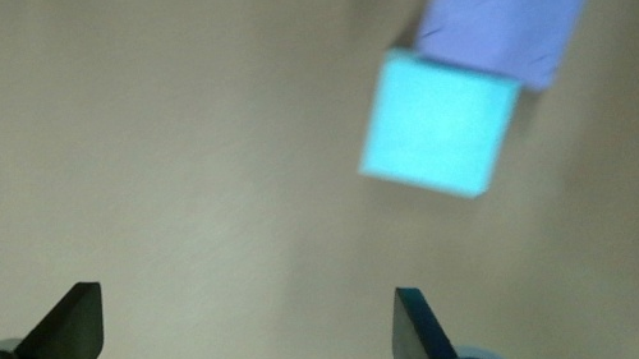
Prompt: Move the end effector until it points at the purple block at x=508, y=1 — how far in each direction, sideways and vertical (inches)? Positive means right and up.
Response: +4.5, +4.4

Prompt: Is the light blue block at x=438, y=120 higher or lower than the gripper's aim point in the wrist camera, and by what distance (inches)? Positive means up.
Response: +2.3

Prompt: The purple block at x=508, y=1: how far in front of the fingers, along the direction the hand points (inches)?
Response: 2.8

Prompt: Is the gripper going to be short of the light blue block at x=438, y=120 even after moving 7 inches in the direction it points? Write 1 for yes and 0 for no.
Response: 0

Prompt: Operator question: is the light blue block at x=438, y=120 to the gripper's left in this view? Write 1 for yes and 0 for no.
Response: 0

